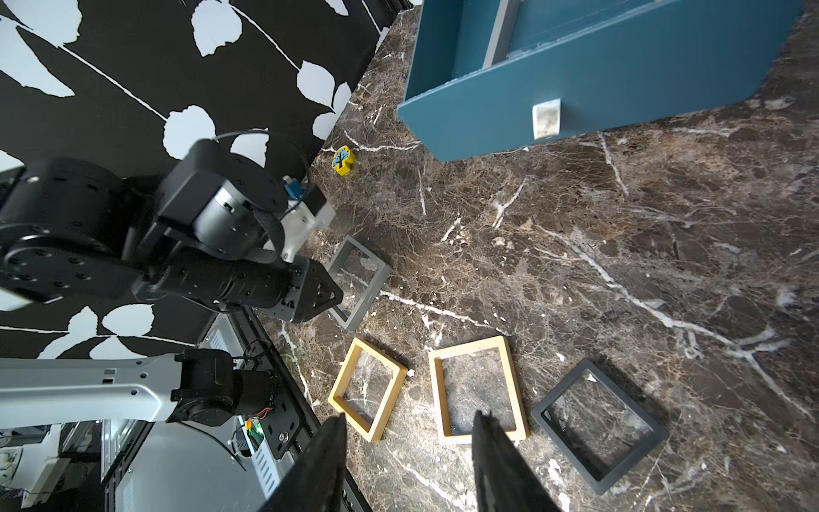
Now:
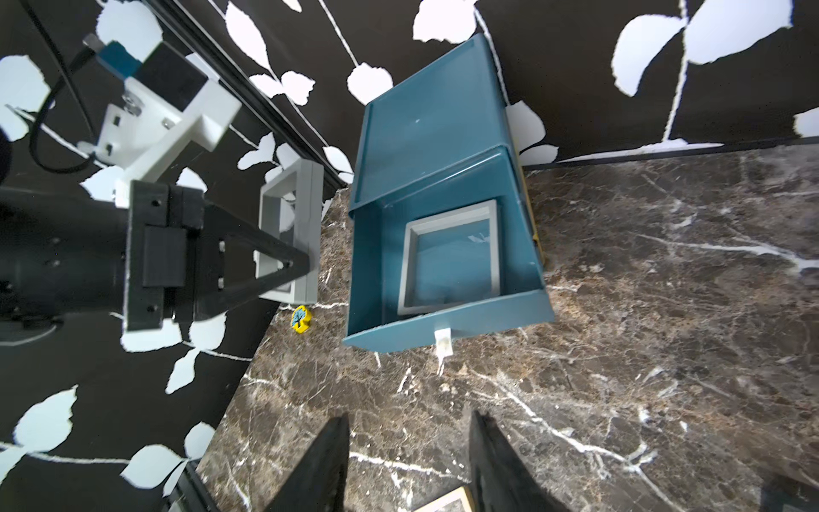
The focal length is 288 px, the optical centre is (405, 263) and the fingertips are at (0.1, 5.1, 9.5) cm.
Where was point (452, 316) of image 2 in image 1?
[578, 54]
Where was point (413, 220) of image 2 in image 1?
out of view
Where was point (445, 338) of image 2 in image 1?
[550, 118]
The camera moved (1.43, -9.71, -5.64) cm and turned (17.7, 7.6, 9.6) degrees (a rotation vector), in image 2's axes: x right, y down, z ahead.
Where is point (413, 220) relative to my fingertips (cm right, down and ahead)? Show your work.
Same point in image 1: out of view, so can't triangulate
Depth by eye ≈ 34.5 cm
Right of the camera ≈ 1.1 cm
Down from the camera ≈ -4.7 cm
Offset = (right, down, depth) − fingertips = (1.1, -4.7, 34.5) − (0.1, 5.1, 9.5) = (1.0, -9.8, 25.0) cm
Between the fingers? no
